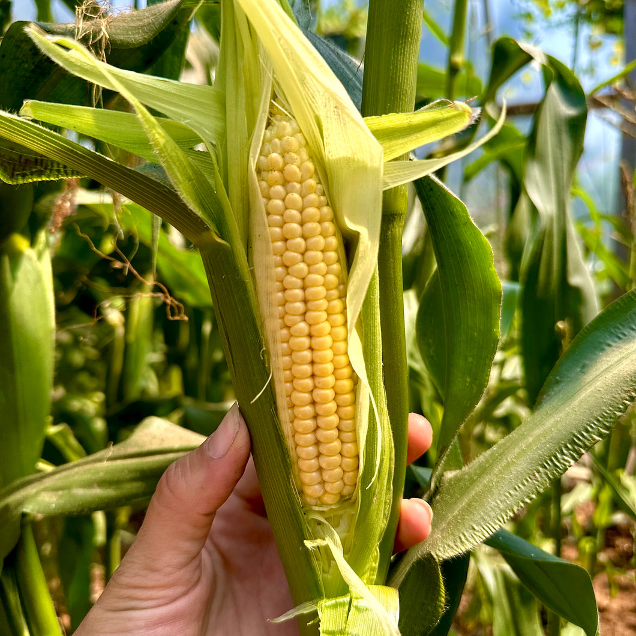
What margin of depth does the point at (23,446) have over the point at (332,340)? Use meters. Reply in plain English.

Roughly 0.075 m.

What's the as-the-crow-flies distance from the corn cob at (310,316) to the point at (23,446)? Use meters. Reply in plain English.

Just about 0.176 m.

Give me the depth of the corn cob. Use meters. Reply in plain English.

It's roughly 0.347 m from the lens.

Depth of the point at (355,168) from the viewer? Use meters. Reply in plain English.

Depth: 0.343 m.

